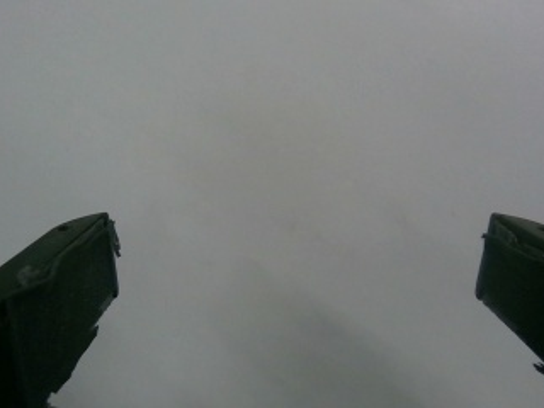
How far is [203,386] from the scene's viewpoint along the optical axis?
0.125m

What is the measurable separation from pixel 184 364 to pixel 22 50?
0.182 meters

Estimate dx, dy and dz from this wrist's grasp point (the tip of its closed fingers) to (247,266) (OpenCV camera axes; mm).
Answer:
(-16, 16, 35)

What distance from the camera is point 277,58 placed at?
208mm

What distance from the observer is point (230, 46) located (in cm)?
20.9

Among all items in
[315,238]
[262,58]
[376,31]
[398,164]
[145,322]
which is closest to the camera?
[145,322]

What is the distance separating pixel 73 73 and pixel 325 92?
0.131 metres

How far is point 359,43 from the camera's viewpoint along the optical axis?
0.223 meters

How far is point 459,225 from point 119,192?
0.151m

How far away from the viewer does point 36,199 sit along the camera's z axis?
150mm

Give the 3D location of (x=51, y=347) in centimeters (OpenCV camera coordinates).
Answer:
(-3.9, 2.5, 6.3)

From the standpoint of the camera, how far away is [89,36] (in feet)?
0.658

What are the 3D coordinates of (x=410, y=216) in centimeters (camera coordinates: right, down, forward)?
(6.2, 0.6, 16.7)

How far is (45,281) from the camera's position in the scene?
61 mm

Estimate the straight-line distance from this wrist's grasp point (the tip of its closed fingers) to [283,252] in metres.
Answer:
0.041

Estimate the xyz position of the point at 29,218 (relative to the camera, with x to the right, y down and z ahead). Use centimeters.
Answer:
(-9.9, 0.6, 14.6)

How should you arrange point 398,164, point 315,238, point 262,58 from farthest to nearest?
point 262,58 > point 398,164 > point 315,238

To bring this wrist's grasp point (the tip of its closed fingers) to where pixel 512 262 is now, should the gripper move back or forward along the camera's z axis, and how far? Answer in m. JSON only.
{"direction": "back", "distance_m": 0.034}

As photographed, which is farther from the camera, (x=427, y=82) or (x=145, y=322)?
(x=427, y=82)

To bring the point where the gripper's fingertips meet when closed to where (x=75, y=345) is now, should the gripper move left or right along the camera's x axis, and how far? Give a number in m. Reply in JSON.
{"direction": "left", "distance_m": 0.044}

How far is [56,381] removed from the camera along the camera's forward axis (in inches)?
2.52

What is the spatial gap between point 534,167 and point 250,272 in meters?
0.155

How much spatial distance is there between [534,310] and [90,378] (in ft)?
0.421

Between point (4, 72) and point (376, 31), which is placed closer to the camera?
point (4, 72)

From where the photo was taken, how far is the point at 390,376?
13.5 centimetres

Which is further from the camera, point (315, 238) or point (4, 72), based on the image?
point (4, 72)

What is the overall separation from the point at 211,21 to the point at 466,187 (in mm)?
169
